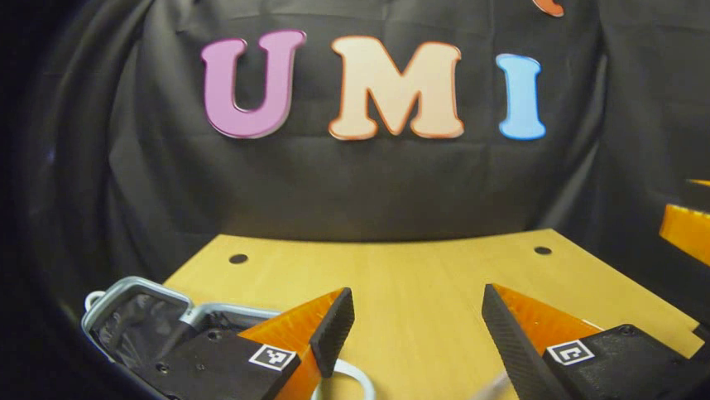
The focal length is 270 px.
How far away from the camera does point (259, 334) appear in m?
0.097

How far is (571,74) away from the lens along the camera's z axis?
0.547 metres

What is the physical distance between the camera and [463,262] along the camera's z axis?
0.601 meters

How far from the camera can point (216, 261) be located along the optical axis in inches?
24.99

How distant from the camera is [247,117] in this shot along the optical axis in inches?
23.79

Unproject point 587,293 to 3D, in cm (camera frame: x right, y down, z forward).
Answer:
(48.5, 25.8, 38.0)

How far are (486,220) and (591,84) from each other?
2.215ft

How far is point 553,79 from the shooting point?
1.865ft

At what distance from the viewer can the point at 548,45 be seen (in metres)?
0.538

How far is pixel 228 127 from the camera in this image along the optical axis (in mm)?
616

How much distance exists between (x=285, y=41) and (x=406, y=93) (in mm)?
349

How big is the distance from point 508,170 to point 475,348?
0.561 m

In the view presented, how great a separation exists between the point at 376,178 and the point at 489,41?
55.8 centimetres

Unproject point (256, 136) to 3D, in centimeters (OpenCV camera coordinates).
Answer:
(-25.8, -17.4, 62.5)

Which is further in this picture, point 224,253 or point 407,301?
point 224,253

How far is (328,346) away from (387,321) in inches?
15.08

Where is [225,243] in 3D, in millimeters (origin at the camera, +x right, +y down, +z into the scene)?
(-399, 152, 731)

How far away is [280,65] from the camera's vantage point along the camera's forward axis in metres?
0.552

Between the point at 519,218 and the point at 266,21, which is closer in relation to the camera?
the point at 266,21

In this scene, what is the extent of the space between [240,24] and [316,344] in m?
0.809
